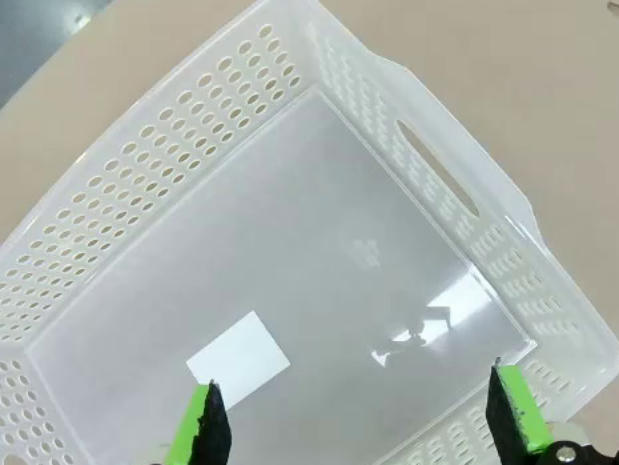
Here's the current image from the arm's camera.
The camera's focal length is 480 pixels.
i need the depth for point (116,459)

26cm.

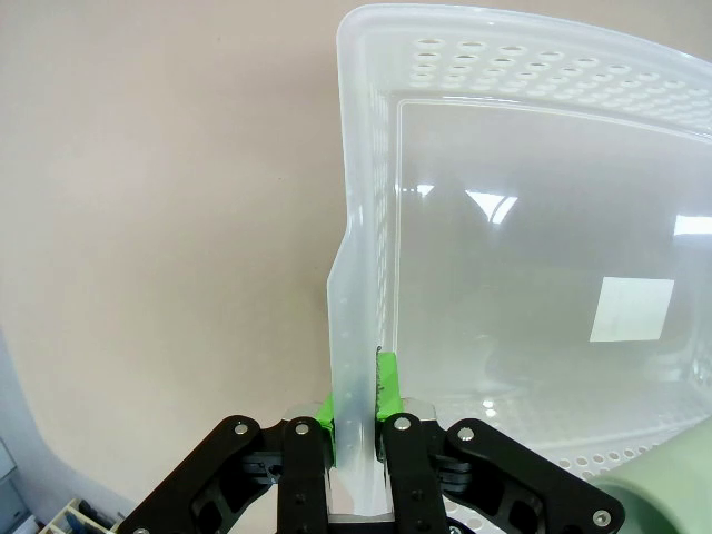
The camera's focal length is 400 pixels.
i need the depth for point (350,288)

11cm.

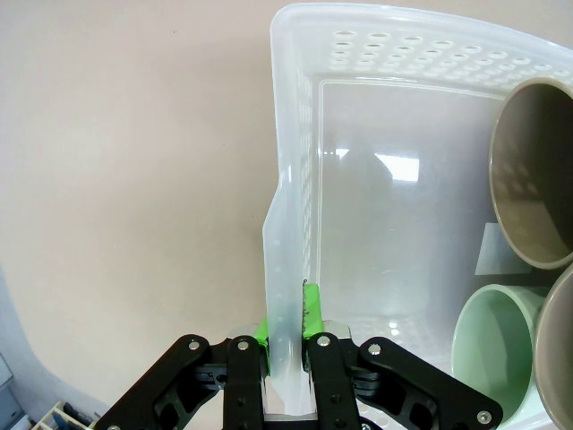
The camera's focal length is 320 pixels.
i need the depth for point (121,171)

24cm.

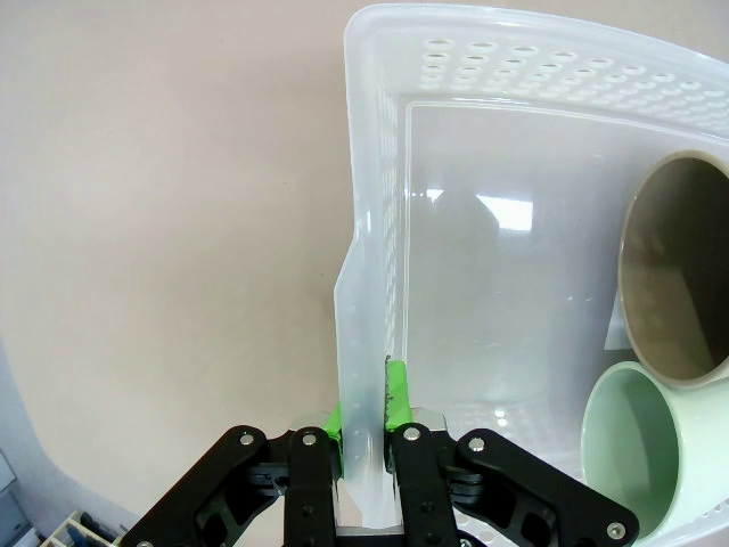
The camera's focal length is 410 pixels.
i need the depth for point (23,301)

31cm.

